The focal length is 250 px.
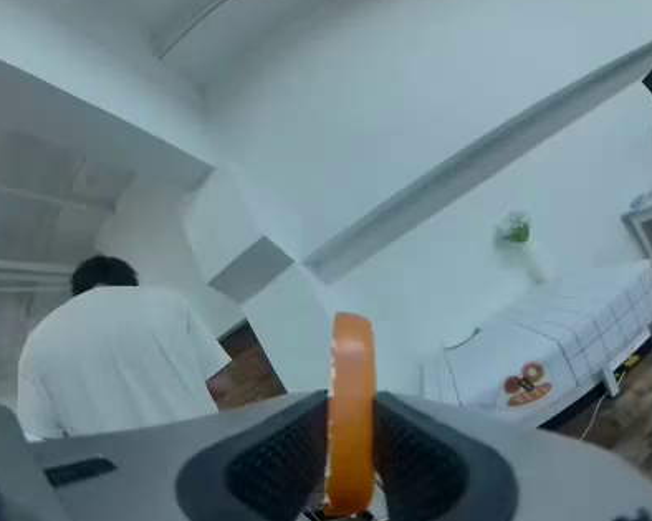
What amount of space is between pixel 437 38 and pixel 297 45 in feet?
2.893

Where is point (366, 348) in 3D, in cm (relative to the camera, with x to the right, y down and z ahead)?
(1.9, 4.2, 11.4)

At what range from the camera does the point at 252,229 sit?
1106mm

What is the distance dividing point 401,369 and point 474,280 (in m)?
0.570

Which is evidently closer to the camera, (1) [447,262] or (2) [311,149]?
(1) [447,262]

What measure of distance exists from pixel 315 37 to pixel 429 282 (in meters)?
1.671

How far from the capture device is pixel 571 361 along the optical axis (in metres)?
0.432

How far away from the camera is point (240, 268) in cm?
116.5

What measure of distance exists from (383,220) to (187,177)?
41.18 inches

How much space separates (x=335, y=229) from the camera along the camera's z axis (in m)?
1.156

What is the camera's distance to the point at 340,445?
0.093m

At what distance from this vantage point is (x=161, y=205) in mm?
1749

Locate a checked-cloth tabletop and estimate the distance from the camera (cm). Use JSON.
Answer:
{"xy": [576, 325], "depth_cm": 45.5}

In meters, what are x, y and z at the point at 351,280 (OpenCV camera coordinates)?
(0.131, 0.102, 1.272)

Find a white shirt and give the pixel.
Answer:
(128, 349)

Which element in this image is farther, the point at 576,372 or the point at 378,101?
the point at 378,101

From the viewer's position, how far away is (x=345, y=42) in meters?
1.237

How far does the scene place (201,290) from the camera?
4.964 ft

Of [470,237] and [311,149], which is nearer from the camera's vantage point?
[470,237]
